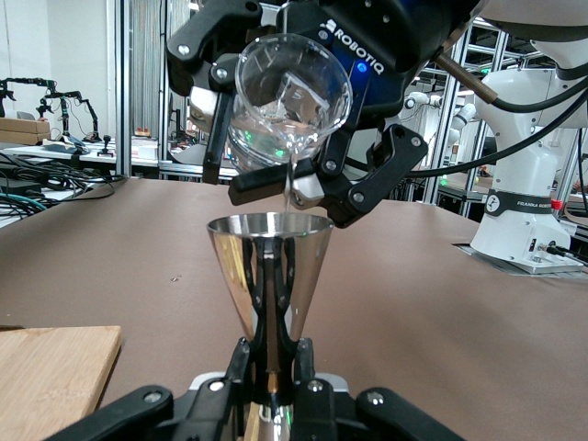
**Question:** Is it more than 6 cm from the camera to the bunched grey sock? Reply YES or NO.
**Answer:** I don't see any bunched grey sock in this image.

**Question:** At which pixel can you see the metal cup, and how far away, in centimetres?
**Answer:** (x=269, y=266), 12 cm

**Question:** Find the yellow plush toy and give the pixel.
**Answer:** I can't answer that: there isn't a yellow plush toy in the photo.

